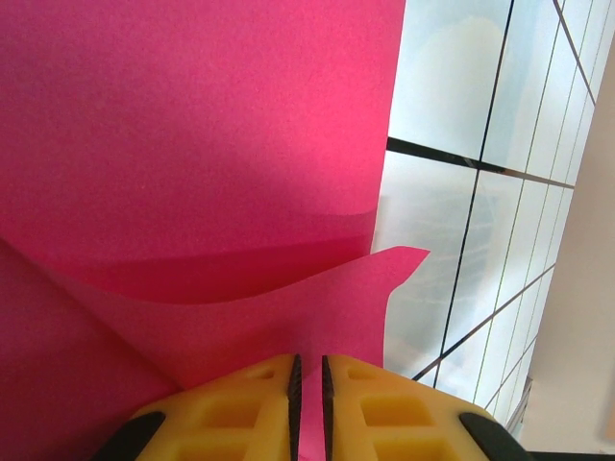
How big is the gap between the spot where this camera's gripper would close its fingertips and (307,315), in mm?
14

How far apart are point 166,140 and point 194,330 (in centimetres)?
3.4

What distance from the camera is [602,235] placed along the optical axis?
521 millimetres

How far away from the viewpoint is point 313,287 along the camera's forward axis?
0.308 ft

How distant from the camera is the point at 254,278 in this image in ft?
0.266

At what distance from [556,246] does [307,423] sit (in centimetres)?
47.6

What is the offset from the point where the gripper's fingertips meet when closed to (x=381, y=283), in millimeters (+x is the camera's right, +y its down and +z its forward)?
(23, -18, 26)

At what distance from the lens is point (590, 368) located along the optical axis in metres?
0.548

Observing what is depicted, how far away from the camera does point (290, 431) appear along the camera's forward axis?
0.073 meters

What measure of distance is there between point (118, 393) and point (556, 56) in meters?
0.309

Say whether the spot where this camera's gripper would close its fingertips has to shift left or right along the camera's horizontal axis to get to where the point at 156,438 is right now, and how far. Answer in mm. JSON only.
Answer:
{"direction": "left", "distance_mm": 24}

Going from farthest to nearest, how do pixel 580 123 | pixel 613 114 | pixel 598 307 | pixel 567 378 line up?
pixel 567 378 → pixel 598 307 → pixel 613 114 → pixel 580 123

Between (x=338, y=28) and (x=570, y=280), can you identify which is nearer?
(x=338, y=28)

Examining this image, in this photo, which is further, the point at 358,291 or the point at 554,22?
the point at 554,22

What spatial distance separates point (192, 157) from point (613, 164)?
2.052 ft

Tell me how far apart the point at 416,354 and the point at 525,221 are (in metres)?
0.178

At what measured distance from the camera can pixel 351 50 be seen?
0.294 ft

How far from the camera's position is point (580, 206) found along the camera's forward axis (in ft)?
1.737

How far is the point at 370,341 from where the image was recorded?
0.121 meters

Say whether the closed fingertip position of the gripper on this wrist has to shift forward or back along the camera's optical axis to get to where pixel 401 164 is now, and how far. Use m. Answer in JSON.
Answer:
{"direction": "forward", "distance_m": 0.028}

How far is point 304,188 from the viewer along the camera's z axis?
0.286ft

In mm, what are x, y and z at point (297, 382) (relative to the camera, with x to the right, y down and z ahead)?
(-2, 31, 79)

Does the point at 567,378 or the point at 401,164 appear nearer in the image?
the point at 401,164

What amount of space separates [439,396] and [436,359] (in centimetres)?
13.6

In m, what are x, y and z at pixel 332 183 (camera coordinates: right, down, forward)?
(0.007, -0.012, 0.095)

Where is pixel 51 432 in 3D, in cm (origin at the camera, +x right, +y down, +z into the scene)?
(-3.8, 3.0, 5.6)

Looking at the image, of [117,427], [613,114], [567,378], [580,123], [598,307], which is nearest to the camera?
[117,427]
